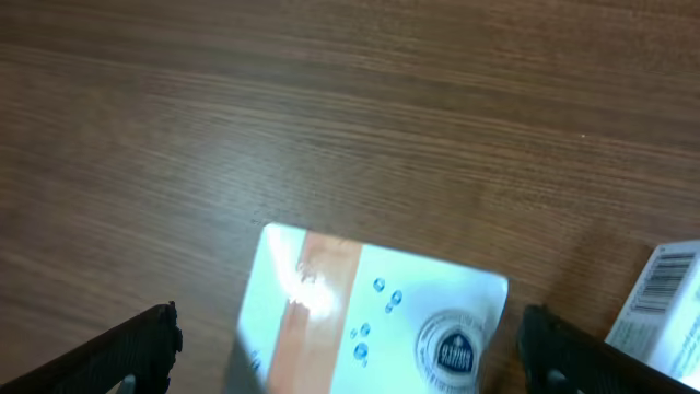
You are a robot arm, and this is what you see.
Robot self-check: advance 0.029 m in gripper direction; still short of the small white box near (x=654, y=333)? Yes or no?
no

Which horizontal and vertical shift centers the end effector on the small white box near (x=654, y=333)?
Move 0.102 m right and 0.020 m down to align with the small white box near (x=654, y=333).

